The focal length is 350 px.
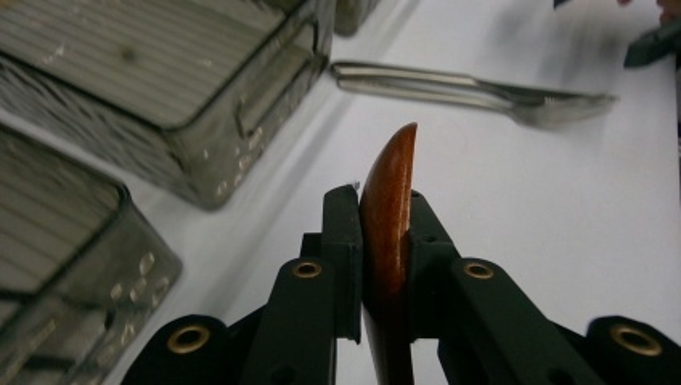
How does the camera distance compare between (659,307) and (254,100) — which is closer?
(254,100)

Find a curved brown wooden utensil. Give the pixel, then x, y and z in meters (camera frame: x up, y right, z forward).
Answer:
[389,199], at (-0.002, 0.012, 0.082)

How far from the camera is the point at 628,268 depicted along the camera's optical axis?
20.9 cm

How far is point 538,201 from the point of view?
0.741 feet

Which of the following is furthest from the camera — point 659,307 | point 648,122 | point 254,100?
point 648,122

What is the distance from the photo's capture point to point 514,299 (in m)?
0.061

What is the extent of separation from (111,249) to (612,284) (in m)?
0.257

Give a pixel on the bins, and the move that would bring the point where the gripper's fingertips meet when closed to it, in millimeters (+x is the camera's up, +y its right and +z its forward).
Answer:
(172, 89), offset (79, -127, 131)

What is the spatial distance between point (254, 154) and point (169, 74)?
0.339 feet

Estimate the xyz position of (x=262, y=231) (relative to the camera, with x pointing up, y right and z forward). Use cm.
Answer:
(-2.3, -4.3, 19.9)

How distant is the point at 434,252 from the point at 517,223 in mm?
169

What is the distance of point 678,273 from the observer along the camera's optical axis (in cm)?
21.0

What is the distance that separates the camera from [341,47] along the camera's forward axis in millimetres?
279

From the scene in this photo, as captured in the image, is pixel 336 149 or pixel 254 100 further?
pixel 336 149

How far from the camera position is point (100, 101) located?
136 millimetres

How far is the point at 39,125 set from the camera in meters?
0.212

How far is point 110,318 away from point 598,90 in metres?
0.361

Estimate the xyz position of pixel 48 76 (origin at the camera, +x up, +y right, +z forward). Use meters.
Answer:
(0.047, -0.117, 0.139)

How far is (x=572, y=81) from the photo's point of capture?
0.930ft
